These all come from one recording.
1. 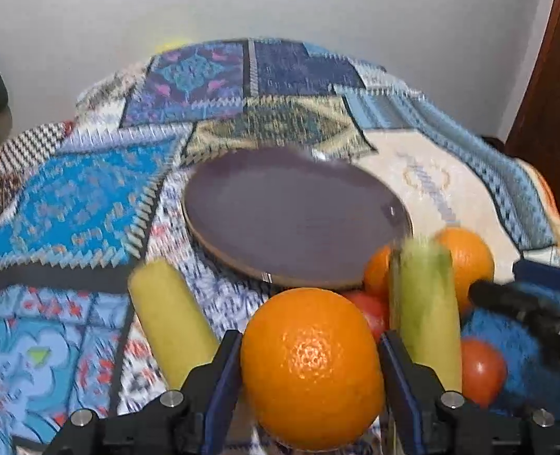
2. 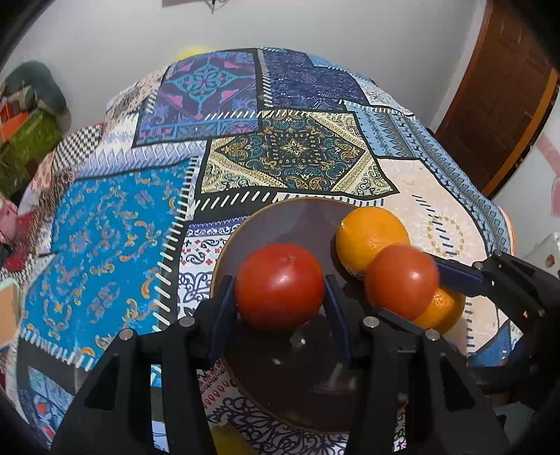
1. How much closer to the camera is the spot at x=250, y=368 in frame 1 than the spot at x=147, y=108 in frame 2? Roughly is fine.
7in.
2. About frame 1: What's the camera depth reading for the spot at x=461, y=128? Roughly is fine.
17in.
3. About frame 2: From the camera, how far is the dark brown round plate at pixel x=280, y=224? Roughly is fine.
7in.
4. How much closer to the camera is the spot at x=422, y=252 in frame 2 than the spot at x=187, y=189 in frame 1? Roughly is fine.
6in.
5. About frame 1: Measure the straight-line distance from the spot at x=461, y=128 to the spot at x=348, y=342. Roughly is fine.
19in.
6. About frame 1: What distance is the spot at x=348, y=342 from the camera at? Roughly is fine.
4in.
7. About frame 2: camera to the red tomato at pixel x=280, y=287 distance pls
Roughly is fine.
4in.
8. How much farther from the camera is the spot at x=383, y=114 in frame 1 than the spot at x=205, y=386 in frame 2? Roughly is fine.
15in.
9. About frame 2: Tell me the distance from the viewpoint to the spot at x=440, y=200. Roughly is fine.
9in.
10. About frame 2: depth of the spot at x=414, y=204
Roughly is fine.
9in.
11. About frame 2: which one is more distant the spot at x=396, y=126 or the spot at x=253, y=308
The spot at x=396, y=126.
